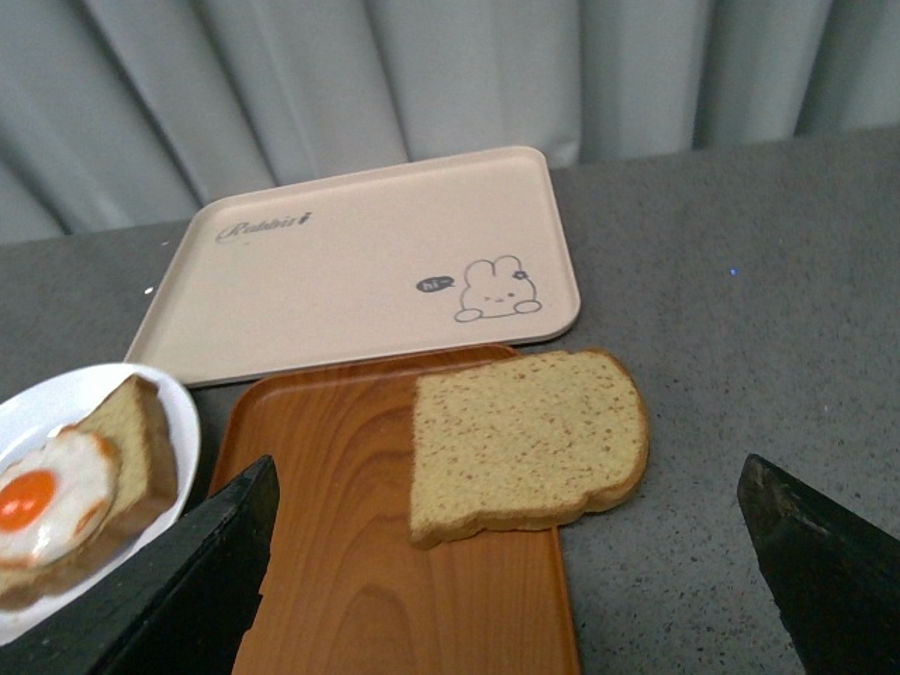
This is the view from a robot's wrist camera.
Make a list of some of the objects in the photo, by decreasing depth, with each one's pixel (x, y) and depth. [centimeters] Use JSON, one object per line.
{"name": "beige rabbit tray", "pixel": [467, 249], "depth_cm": 49.8}
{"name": "white plate", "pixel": [28, 418], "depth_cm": 42.8}
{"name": "bread slice", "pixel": [132, 418], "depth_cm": 37.8}
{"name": "fried egg", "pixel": [52, 499], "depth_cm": 34.3}
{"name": "bread slice", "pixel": [544, 440], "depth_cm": 32.3}
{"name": "brown wooden tray", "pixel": [345, 589], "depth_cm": 31.8}

